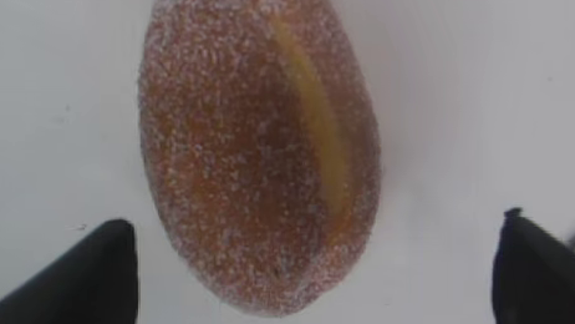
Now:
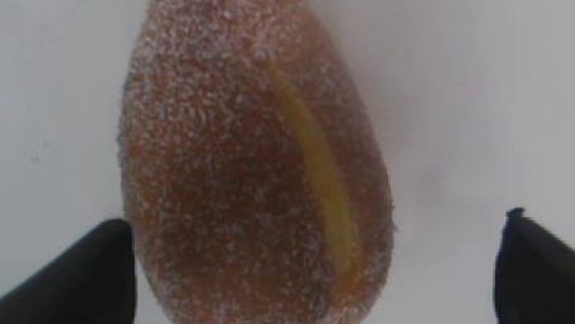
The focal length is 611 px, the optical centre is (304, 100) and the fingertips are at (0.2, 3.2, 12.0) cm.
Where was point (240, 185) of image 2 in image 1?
[245, 118]
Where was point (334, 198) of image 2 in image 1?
[327, 138]
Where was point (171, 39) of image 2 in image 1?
out of view
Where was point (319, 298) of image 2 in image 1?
[312, 232]
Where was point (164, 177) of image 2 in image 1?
[179, 111]
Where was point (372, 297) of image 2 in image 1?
[361, 238]
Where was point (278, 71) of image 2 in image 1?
[281, 22]
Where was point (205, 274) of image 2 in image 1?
[211, 201]
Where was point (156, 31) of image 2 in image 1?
out of view
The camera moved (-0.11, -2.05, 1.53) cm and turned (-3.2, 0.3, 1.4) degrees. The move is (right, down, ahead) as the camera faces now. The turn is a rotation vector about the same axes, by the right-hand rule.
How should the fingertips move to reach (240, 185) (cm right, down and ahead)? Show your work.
In image 1: (245, 118)
Lens distortion: small
Corrected for the turn = (245, 118) rotated by (3.2, -0.3, -1.4) degrees = (242, 85)
Parallax in y = 85 - 185 = -100 px
Pixels from centre = 85 - 100 = -15 px
Depth = (focal length × move down - pixels from centre × move ahead) / parallax = (611 × (-2.05) - (-15) × 1.53) / (-100) = (-1252.55 - (-22.95)) / (-100) = -1229.6 / (-100) = 12.3 cm
Right of the camera = (x - centre x) × depth / focal length = (240 - 304) × 12.3 / 611 = -1.3 cm
Down from the camera = (y - centre y) × depth / focal length = (185 - 100) × 12.3 / 611 = 1.7 cm
Offset = (right, down, depth) - fingertips = (-1.3, 1.7, 12.3) - (0.2, 3.2, 12.0) = (-1.5, -1.5, 0.3) cm
Between the fingers? maybe
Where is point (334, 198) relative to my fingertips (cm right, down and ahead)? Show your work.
In image 1: (327, 138)
Lens distortion: small
Corrected for the turn = (327, 138) rotated by (3.2, -0.3, -1.4) degrees = (324, 103)
Parallax in y = 103 - 198 = -95 px
Pixels from centre = 103 - 100 = 3 px
Depth = (focal length × move down - pixels from centre × move ahead) / parallax = (611 × (-2.05) - 3 × 1.53) / (-95) = (-1252.55 - 4.59) / (-95) = -1257.14 / (-95) = 13.2 cm
Right of the camera = (x - centre x) × depth / focal length = (334 - 304) × 13.2 / 611 = 0.6 cm
Down from the camera = (y - centre y) × depth / focal length = (198 - 100) × 13.2 / 611 = 2.1 cm
Offset = (right, down, depth) - fingertips = (0.6, 2.1, 13.2) - (0.2, 3.2, 12.0) = (0.4, -1.1, 1.2) cm
Between the fingers? maybe
